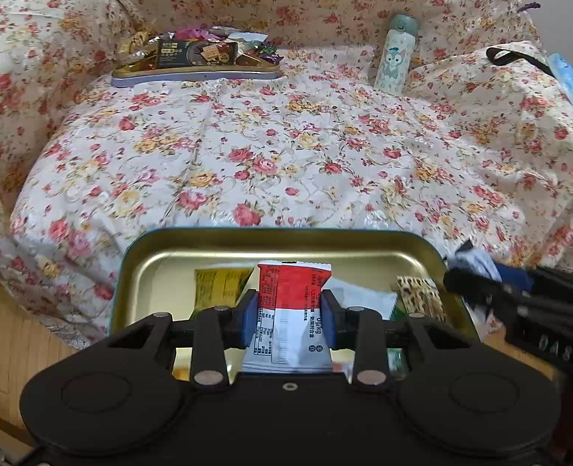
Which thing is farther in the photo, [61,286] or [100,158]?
[100,158]

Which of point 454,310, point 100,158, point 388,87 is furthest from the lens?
point 388,87

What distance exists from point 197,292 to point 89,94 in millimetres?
410

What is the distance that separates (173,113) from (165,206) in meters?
0.168

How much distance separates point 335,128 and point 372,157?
69mm

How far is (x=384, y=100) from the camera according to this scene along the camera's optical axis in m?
0.470

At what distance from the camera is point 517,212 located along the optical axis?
0.324 meters

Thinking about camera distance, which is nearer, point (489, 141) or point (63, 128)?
point (63, 128)

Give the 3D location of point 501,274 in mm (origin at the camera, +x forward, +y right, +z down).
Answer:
(150, 152, 30)

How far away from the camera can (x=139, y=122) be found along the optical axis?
12.27 inches

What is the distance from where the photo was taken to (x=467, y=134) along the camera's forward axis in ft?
1.397

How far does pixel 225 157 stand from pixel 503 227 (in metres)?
0.417

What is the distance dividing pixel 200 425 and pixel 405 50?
0.639 metres

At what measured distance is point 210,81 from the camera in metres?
0.378

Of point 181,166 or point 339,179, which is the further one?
point 339,179

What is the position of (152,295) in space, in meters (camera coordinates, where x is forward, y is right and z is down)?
(0.213, -0.115, 0.053)

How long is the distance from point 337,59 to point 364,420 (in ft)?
2.191

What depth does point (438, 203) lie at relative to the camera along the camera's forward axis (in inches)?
12.92

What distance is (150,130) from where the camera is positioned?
30.8cm

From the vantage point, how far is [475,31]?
38.6 centimetres

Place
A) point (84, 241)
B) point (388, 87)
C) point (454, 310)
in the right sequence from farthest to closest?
1. point (388, 87)
2. point (454, 310)
3. point (84, 241)

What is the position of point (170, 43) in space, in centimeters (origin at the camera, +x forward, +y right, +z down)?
(34.9, -19.3, -31.2)

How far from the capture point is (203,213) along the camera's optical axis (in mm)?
248
